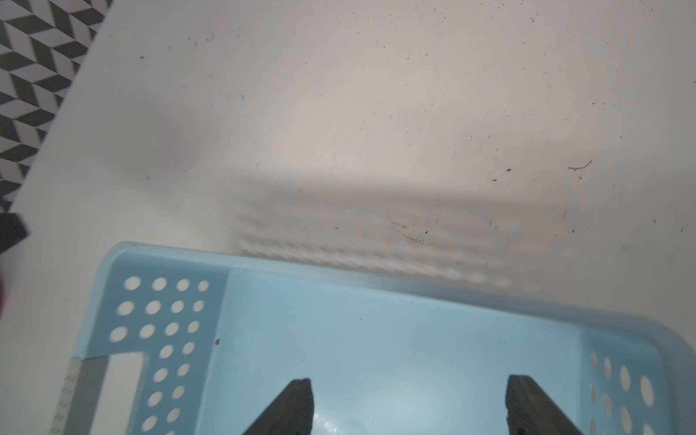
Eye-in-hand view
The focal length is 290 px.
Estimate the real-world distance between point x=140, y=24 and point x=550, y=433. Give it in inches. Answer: Roughly 20 in.
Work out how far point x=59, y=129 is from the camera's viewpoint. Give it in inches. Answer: It's about 16 in away.
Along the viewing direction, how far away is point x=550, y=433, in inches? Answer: About 2 in.
